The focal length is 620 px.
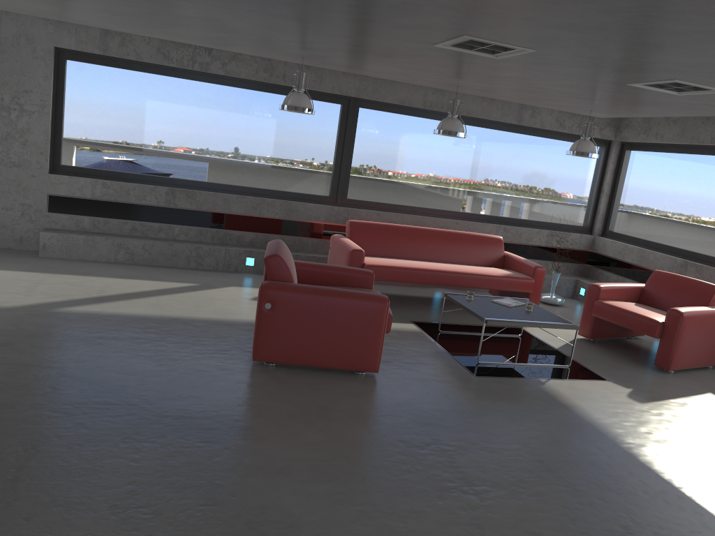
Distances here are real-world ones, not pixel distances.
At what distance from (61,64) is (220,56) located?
1.88m

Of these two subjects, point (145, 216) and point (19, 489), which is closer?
point (19, 489)

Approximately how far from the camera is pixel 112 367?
4.48 metres

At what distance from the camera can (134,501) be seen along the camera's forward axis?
9.70ft

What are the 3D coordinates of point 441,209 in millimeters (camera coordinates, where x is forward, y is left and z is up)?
(9186, -1248, 875)

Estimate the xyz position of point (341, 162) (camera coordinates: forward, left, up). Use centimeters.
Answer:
(857, 23, 146)

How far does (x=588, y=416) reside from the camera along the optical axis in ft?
15.9

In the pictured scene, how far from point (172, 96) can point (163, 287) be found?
2.62 m

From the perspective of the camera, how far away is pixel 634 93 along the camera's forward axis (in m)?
5.71

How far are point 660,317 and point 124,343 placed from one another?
5.24 metres

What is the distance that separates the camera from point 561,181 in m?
9.62

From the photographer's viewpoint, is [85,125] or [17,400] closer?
[17,400]

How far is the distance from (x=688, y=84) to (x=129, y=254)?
20.5ft

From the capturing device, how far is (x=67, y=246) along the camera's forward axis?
7.48 m

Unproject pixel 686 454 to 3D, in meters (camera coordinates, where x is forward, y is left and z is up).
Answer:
(4.39, -2.34, -1.32)

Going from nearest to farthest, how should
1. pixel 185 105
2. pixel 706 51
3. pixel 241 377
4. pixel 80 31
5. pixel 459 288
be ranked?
pixel 706 51, pixel 241 377, pixel 80 31, pixel 185 105, pixel 459 288

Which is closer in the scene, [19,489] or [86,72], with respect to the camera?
[19,489]

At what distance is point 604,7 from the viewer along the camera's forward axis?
3.07 m

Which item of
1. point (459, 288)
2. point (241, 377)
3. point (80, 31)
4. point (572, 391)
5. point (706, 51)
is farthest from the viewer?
point (459, 288)

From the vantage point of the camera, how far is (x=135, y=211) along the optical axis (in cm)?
790

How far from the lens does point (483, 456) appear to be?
3929 millimetres

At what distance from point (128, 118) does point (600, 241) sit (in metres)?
7.10

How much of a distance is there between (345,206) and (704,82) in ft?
16.1
